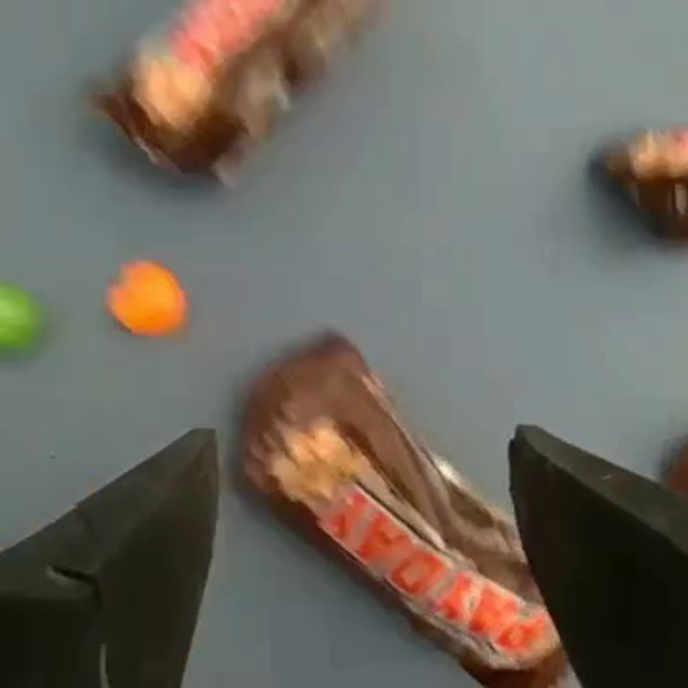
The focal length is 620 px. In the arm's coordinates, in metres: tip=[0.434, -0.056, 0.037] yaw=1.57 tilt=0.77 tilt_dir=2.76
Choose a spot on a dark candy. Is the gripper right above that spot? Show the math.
Dark candy: pixel (387, 501)
Going straight down, the gripper lands at: (323, 468)
Gap right in the image ≈ 0.015 m
Gap up in the image ≈ -0.006 m
Image right, in the arm's axes = (cos(yaw), sin(yaw)) = (cos(1.57), sin(1.57)) = (0.001, 1.000)
Image up, in the arm's axes = (-sin(yaw), cos(yaw)) = (-1.000, 0.001)
Move = gap right · image right + gap up · image up = 0.015 · (0.001, 1.000) + (-0.006) · (-1.000, 0.001) = (0.006, 0.015) m
New position = tip + move = (0.434, -0.056) + (0.006, 0.015) = (0.440, -0.041) m
Length of the move = √(0.006² + 0.015²) = 0.016 m
Lined up (within 0.02 m)? 0.016 < 0.02, so yes
